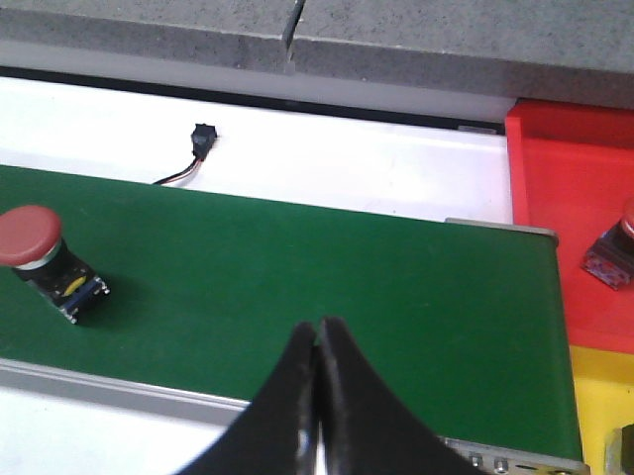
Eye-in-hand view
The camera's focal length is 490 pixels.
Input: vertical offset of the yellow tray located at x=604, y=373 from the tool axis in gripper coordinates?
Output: down: 149 mm
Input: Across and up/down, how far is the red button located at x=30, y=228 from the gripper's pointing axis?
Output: left: 154 mm; down: 21 mm
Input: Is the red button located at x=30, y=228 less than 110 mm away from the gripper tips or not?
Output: no
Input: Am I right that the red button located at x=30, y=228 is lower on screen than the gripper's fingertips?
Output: no
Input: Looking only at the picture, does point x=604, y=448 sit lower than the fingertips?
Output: yes
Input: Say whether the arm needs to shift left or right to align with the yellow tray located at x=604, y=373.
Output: right
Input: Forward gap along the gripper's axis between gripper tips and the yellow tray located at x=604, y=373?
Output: around 193 mm
